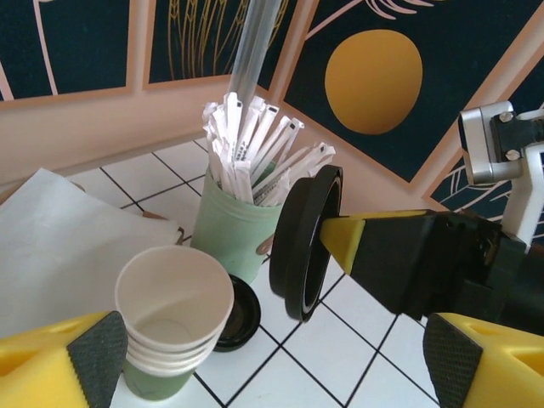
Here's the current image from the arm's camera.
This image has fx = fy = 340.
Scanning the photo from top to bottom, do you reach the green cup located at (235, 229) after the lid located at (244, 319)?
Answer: no
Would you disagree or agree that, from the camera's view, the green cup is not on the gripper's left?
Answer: disagree
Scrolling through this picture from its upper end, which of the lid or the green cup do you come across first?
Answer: the green cup
